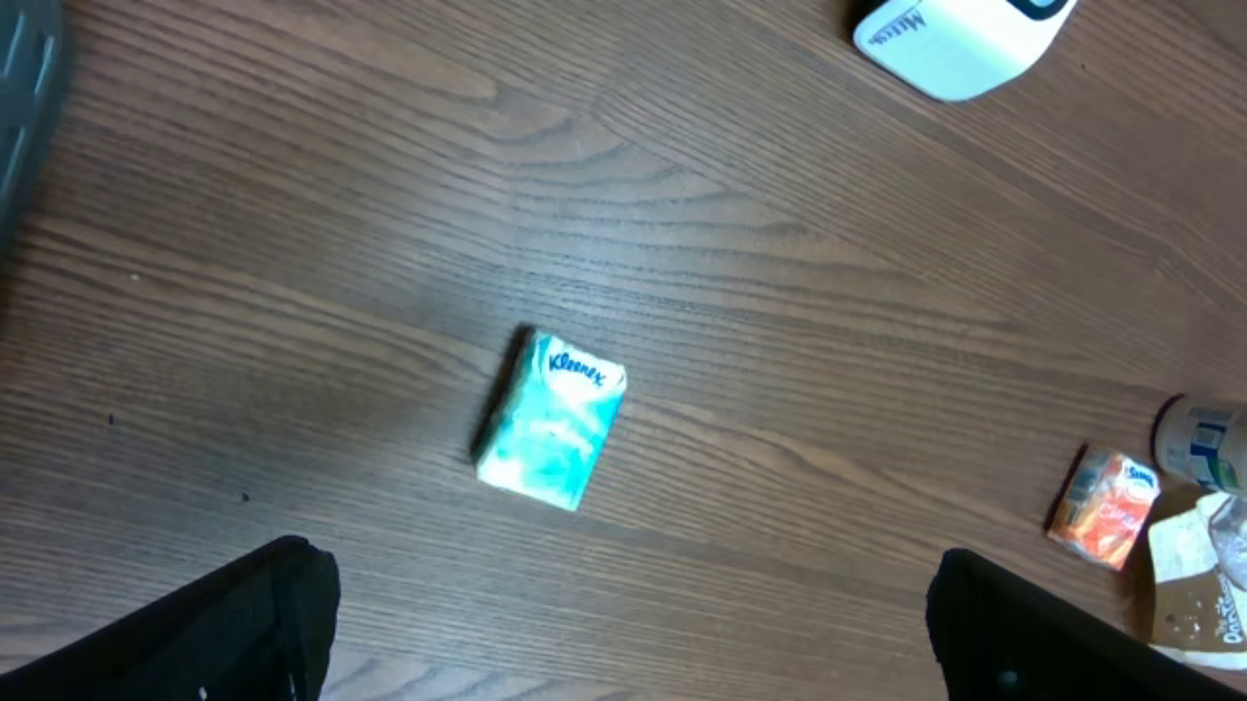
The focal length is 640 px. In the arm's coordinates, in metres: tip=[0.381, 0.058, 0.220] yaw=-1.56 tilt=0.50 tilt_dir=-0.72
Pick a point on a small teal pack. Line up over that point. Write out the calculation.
Small teal pack: pixel (548, 431)
Spot straight below the gripper: (464, 376)
Offset right in the image: about 0.035 m
Offset up in the image: about -0.022 m
Image right, in the arm's axes = (cos(yaw), sin(yaw)) = (cos(-1.56), sin(-1.56)) = (0.011, -1.000)
Image up, in the arm's axes = (-sin(yaw), cos(yaw)) = (1.000, 0.011)
Move = offset right * image right + offset up * image up = 0.035 * (0.011, -1.000) + (-0.022) * (1.000, 0.011) = (-0.022, -0.035) m
New position = tip + move = (0.381, 0.058) + (-0.022, -0.035) = (0.359, 0.023) m
Length of the move = sqrt((-0.022)^2 + (-0.035)^2) = 0.041 m
Lined up already (within 0.02 m)? 0.041 >= 0.02, so no
